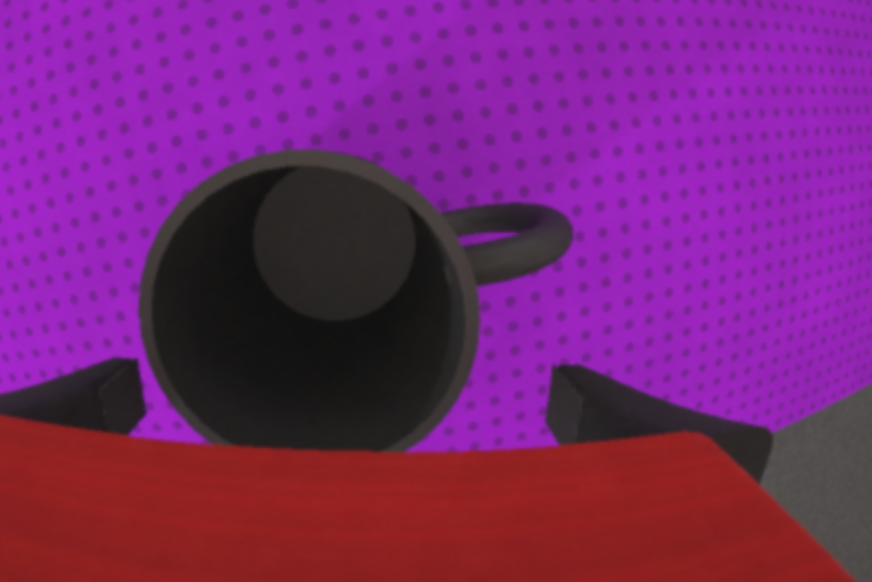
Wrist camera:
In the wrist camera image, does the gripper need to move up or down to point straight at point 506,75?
Camera frame says up.
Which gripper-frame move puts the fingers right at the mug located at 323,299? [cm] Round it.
The move is 1 cm left, 0 cm up and 8 cm forward.
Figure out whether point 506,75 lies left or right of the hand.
For point 506,75, it's right.
